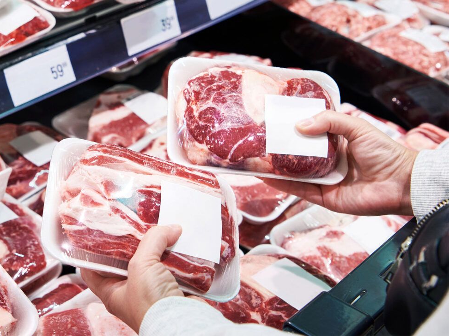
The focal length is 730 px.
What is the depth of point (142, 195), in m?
0.733
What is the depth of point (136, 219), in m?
0.725
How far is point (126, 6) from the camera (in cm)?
102.4
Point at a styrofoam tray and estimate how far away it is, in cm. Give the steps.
Pixel: (99, 262)
Endpoints: (46, 196), (239, 282)
Apparent span = sqrt((239 - 46)^2 + (282 - 196)^2) = 211 px
Actual span ≈ 21.7 cm
Distance = focal length * actual span / apparent span = 730 * 21.7 / 211 = 75.1 cm
